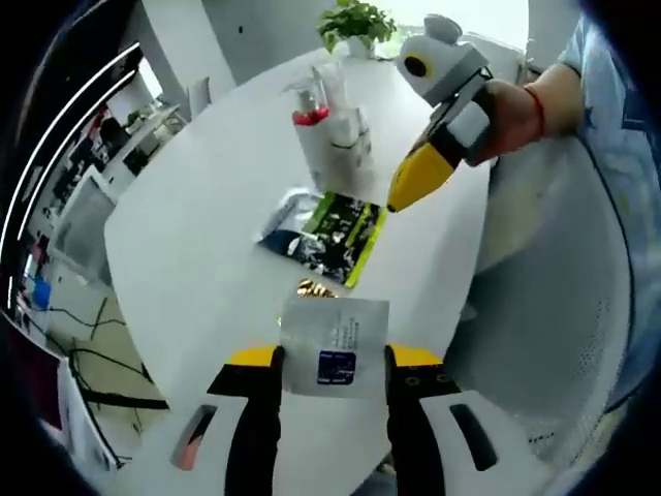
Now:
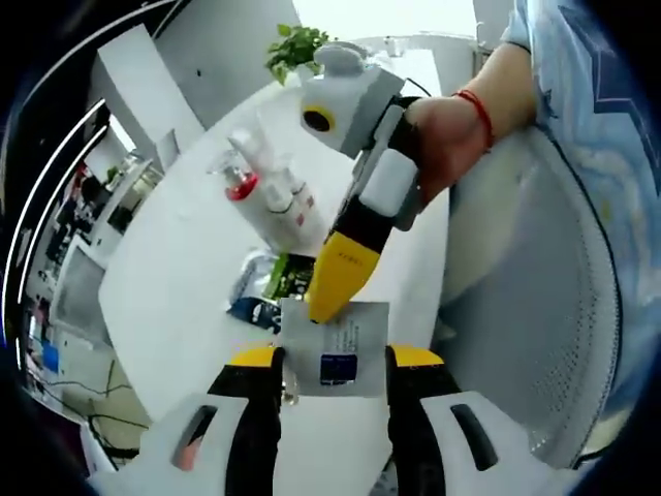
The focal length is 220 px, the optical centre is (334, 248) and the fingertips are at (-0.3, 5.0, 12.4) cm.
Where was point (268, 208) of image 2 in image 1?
[331, 141]
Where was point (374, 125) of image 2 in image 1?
[460, 85]
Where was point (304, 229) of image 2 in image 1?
[359, 171]
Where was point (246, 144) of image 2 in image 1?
[327, 76]
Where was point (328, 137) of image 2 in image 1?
[420, 82]
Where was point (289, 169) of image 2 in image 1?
[360, 111]
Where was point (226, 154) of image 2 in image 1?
[307, 79]
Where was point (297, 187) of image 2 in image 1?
[364, 129]
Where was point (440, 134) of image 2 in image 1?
[509, 109]
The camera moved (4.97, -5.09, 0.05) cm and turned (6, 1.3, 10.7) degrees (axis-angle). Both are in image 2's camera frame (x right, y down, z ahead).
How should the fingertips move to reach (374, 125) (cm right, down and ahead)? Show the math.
Same point in image 1: (460, 85)
Lens distortion: too large to triangulate
Estimated depth ≈ 13.7 cm
Right of the camera ≈ 2.8 cm
Down from the camera ≈ -8.7 cm
Offset = (right, down, depth) − fingertips = (2.8, -8.7, 13.7) − (-0.3, 5.0, 12.4) = (3.1, -13.7, 1.3) cm
If I closed now, would that point be between the fingertips? no
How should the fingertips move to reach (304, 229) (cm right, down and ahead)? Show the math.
Same point in image 1: (359, 171)
Lens distortion: small
Without the rotation = (359, 171) rotated by (-6, -1.3, -10.7) degrees = (341, 193)
Disparity in x = 341 − 304 = 37 px
Pixels from centre = 341 − 334 = 7 px
Depth = (focal length × move right − pixels from centre × move ahead) / disparity = (220 × 4.97 − 7 × 0.05) / 37 = (1093.4 − 0.35) / 37 = 1093.05 / 37 = 29.5 cm
Right of the camera = (x − centre x) × depth / focal length = (304 − 334) × 29.5 / 220 = -4.0 cm
Down from the camera = (y − centre y) × depth / focal length = (229 − 248) × 29.5 / 220 = -2.5 cm
Offset = (right, down, depth) − fingertips = (-4.0, -2.5, 29.5) − (-0.3, 5.0, 12.4) = (-3.7, -7.5, 17.1) cm
If I closed now, would that point be between the fingertips? no
